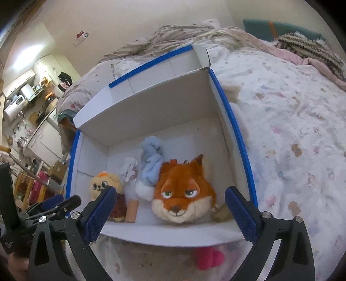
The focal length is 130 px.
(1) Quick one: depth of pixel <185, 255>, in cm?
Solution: 17.6 cm or so.
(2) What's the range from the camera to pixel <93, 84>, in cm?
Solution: About 61.7 cm from the camera.
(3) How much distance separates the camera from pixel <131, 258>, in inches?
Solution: It's 7.8 in away.
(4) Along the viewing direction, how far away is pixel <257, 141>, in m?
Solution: The camera is 0.237 m from pixel <257, 141>.
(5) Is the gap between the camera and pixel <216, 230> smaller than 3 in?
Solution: No.
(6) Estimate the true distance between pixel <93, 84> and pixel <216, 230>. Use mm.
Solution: 860 mm or so.
